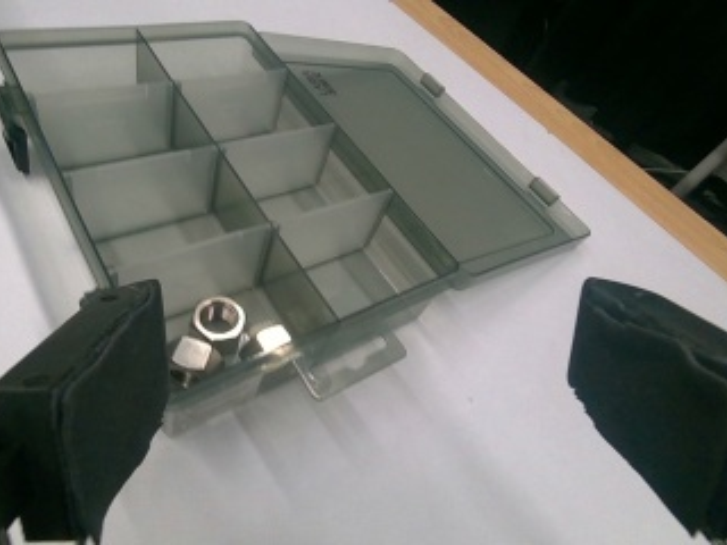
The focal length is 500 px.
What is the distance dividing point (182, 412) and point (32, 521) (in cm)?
10.2

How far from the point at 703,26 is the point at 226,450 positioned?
1.65m

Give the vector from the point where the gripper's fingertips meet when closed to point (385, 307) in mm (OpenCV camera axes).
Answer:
(8, 7, 76)

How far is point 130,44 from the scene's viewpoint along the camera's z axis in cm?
24.3

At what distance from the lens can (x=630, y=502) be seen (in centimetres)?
22.0

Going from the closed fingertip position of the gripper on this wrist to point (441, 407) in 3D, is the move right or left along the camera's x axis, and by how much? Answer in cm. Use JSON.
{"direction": "right", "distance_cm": 3.4}

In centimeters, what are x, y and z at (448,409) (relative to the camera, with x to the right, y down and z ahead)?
(3.7, 6.0, 21.8)

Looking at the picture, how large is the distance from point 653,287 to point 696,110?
139.4 cm

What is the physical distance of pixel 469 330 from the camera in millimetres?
250

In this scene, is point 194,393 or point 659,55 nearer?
point 194,393

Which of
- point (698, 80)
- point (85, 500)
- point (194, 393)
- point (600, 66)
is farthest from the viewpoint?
point (600, 66)

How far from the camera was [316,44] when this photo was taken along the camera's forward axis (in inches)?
13.18

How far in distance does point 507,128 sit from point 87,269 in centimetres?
31.2

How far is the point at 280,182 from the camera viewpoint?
0.25 m

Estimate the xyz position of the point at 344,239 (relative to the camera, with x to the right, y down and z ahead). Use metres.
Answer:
(-0.010, -0.016, 0.237)

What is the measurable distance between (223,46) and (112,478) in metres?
0.27

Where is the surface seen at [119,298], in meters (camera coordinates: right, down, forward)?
(-0.042, 0.004, 0.081)

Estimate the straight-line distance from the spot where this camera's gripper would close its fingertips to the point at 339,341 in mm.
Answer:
64

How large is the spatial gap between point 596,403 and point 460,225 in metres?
0.20

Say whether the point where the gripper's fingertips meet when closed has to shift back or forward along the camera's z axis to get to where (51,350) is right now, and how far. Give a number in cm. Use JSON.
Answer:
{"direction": "back", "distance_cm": 4.8}

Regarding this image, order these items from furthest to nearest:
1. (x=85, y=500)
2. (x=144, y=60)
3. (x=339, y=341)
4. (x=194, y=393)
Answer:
(x=144, y=60) > (x=339, y=341) > (x=194, y=393) > (x=85, y=500)

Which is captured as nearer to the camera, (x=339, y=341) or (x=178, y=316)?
(x=339, y=341)

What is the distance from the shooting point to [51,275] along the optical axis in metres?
0.19

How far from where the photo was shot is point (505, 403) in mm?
230

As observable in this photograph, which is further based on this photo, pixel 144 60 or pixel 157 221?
pixel 144 60

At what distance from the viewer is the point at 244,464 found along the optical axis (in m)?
0.17

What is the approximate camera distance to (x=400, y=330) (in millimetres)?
236
